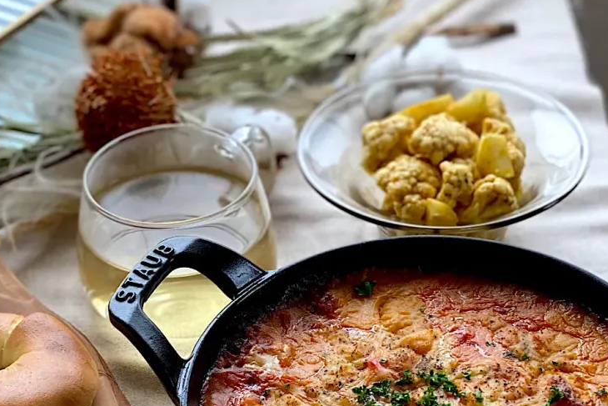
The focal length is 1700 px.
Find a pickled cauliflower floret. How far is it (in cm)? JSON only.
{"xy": [442, 139], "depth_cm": 78.8}
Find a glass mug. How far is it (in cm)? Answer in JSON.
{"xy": [174, 207], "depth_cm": 78.8}
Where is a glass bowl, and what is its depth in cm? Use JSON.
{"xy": [383, 97], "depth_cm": 86.5}
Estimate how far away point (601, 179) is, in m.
0.870
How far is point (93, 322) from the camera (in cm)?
79.7
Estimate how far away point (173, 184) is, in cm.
79.8
